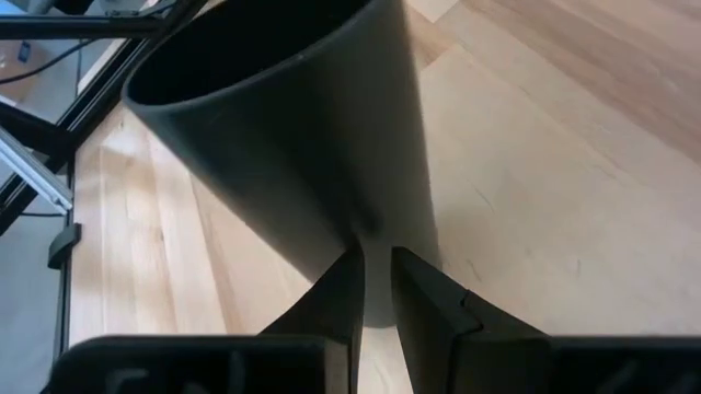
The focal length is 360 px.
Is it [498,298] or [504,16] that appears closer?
[498,298]

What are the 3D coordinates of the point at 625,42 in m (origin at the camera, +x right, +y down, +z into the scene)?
(0.135, -0.077, 0.170)

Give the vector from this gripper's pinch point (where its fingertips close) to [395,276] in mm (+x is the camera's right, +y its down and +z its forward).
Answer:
(3, 2, -11)

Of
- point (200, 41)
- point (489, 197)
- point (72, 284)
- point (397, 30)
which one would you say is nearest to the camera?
point (397, 30)

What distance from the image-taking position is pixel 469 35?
219 millimetres

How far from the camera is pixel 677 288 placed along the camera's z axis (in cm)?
13.2

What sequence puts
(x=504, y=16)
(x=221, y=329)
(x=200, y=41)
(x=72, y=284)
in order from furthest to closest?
1. (x=72, y=284)
2. (x=221, y=329)
3. (x=504, y=16)
4. (x=200, y=41)

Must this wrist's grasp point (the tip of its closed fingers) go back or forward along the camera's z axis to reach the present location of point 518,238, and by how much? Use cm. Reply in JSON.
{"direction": "forward", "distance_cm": 5.6}

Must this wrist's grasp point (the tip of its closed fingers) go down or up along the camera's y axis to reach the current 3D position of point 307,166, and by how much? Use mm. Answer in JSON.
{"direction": "up", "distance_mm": 26}

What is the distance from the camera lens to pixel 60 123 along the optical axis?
1.649 ft

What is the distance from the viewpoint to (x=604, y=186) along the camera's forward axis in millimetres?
155

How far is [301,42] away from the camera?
0.130m

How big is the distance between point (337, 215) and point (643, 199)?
135 mm

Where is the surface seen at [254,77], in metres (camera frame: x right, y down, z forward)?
(-0.018, -0.023, 0.067)

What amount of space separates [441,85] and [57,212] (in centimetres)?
51.2

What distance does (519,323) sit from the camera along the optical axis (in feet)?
0.210

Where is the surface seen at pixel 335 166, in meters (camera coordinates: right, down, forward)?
(-0.003, -0.008, 0.085)

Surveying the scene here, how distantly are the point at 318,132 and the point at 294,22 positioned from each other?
6.9cm

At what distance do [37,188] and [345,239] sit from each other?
1.693 ft

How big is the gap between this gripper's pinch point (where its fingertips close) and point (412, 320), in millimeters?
27

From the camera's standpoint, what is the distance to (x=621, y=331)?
0.444 ft

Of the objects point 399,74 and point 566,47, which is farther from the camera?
point 566,47

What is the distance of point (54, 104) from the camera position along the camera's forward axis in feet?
1.686

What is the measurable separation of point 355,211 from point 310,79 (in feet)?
0.132

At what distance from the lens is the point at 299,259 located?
11.6 cm

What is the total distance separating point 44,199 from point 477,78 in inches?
23.36

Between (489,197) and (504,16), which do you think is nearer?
(489,197)
